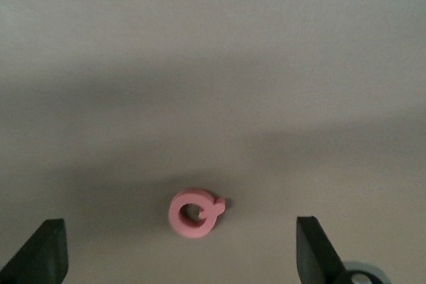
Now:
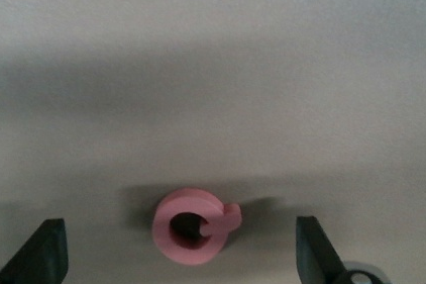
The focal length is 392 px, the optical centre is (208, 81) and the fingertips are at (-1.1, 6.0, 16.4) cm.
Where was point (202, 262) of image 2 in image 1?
[201, 235]
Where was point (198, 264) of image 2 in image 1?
[198, 237]
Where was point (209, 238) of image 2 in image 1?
[205, 219]
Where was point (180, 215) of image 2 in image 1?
[186, 205]
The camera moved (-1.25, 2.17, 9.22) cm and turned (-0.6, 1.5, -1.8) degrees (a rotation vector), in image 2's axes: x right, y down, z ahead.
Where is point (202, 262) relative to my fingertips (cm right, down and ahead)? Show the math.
In image 1: (201, 235)
Lens distortion: small
Corrected for the turn = (201, 235) rotated by (0.6, -1.5, 1.8) degrees = (186, 230)
Disparity in y = 230 - 262 = -32 px
Pixels from centre = 230 - 81 = 149 px
Depth = (focal length × move down - pixels from centre × move ahead) / disparity = (392 × 2.17 - 149 × 9.22) / (-32) = (850.64 - 1373.78) / (-32) = -523.14 / (-32) = 16.3 cm
Right of the camera = (x - centre x) × depth / focal length = (202 - 208) × 16.3 / 392 = -0.2 cm
Down from the camera = (y - centre y) × depth / focal length = (262 - 81) × 16.3 / 392 = 7.5 cm
From the fingertips = (right, down, depth) - fingertips = (-0.2, 7.5, 16.3) - (-1.1, 6.0, 16.4) = (0.9, 1.5, -0.1) cm
Between the fingers? maybe
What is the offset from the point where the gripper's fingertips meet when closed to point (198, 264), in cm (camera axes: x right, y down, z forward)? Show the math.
In image 1: (198, 237)
Lens distortion: small
Corrected for the turn = (198, 237) rotated by (0.6, -1.5, 1.8) degrees = (183, 232)
Disparity in y = 232 - 264 = -32 px
Pixels from centre = 232 - 81 = 151 px
Depth = (focal length × move down - pixels from centre × move ahead) / disparity = (392 × 2.17 - 151 × 9.22) / (-32) = (850.64 - 1392.22) / (-32) = -541.58 / (-32) = 16.9 cm
Right of the camera = (x - centre x) × depth / focal length = (198 - 208) × 16.9 / 392 = -0.4 cm
Down from the camera = (y - centre y) × depth / focal length = (264 - 81) × 16.9 / 392 = 7.9 cm
From the fingertips = (right, down, depth) - fingertips = (-0.4, 7.9, 16.9) - (-1.1, 6.0, 16.4) = (0.7, 1.9, 0.5) cm
Between the fingers? no
